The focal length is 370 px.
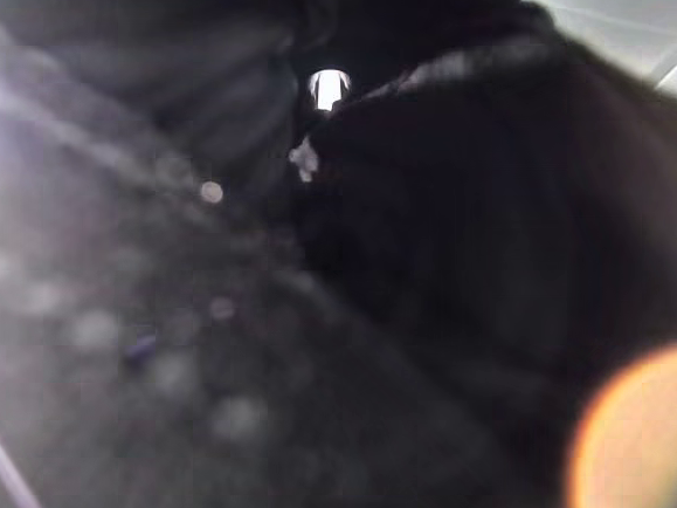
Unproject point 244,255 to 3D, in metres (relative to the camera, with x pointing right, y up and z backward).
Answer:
(-0.017, 0.000, -0.066)

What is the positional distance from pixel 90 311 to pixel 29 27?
0.203ft

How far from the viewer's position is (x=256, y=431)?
2.52 inches

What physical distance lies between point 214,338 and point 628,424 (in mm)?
98

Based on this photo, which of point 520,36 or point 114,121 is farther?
point 520,36

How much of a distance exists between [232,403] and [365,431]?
25 mm

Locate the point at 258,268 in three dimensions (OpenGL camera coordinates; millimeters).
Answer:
(-15, -3, -66)

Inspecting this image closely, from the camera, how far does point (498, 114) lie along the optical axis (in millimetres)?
75

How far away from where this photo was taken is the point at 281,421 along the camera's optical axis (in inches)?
2.62

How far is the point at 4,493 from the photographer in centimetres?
6.9

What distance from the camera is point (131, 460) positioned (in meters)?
0.071

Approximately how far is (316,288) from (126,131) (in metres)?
0.041

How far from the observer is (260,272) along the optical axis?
66 millimetres

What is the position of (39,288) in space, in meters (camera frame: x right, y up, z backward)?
(-0.069, -0.008, -0.083)

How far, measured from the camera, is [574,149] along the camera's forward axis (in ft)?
0.247

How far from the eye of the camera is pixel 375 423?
0.063 metres

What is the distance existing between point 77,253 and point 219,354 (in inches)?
2.08

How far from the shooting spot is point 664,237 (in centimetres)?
8.2

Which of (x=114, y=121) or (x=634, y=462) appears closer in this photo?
(x=114, y=121)
